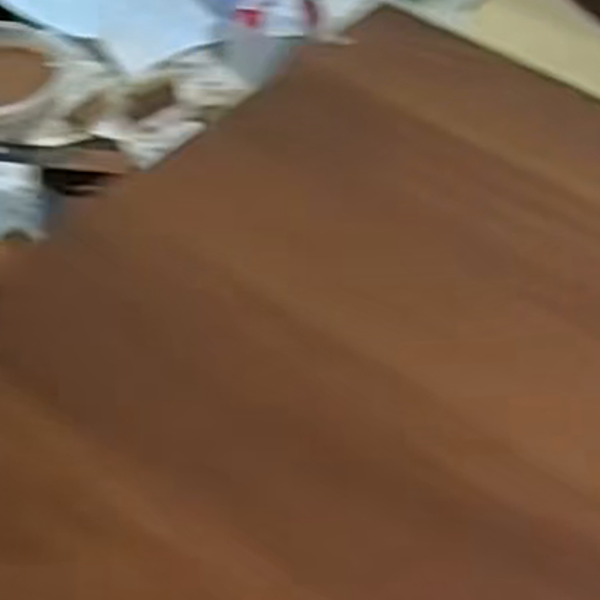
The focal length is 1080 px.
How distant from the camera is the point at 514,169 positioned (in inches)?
17.92

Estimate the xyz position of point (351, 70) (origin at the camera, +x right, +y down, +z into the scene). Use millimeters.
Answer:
(24, -105, 487)

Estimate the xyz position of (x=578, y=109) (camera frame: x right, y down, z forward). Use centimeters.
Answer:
(12.6, -8.6, 48.3)

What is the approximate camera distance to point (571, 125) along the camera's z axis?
0.475 meters

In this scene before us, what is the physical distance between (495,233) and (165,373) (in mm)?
150

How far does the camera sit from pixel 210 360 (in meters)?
0.370

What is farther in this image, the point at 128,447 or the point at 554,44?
the point at 554,44

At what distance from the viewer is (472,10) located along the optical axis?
3.315ft

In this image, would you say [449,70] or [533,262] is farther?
[449,70]

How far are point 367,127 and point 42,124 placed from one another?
1.586 ft

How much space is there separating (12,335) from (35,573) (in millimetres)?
88

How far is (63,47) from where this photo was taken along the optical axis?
923 mm

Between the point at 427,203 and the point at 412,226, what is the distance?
0.015 meters

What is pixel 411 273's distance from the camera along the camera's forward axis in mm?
415

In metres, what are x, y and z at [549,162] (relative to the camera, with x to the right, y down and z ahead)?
(0.106, -0.059, 0.459)

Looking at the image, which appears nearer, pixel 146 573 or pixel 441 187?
pixel 146 573

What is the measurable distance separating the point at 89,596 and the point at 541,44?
78.6 centimetres

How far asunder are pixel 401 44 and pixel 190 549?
278 mm

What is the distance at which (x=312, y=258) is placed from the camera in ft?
1.362

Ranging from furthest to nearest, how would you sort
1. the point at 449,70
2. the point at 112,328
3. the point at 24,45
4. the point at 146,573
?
the point at 24,45, the point at 449,70, the point at 112,328, the point at 146,573

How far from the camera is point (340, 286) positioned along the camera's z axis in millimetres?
405

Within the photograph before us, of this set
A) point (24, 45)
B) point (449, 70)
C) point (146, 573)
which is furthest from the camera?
point (24, 45)

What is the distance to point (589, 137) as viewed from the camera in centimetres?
47.0
